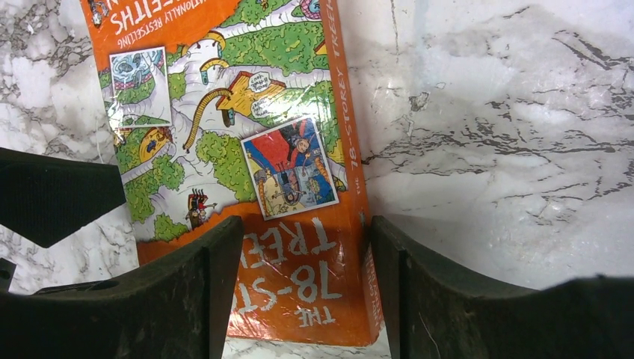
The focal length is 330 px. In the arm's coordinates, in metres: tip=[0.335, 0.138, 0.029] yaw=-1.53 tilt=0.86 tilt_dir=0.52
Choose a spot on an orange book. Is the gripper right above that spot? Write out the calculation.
Orange book: at (223, 70)
Where the gripper would land: (304, 221)
Gap right in the picture: about -0.034 m
Gap up in the picture: about 0.068 m
Picture right, in the arm's axes = (cos(yaw), sin(yaw)) = (cos(-1.53), sin(-1.53)) = (0.041, -0.999)
Picture up, in the arm's axes = (-sin(yaw), cos(yaw)) = (0.999, 0.041)
Move = gap right * picture right + gap up * picture up = -0.034 * (0.041, -0.999) + 0.068 * (0.999, 0.041) = (0.067, 0.037) m
New position = tip + move = (0.335, 0.138) + (0.067, 0.037) = (0.402, 0.175) m
Length of the move = sqrt(0.067^2 + 0.037^2) = 0.077 m
Lined up (within 0.02 m)? 0.077 >= 0.02, so no
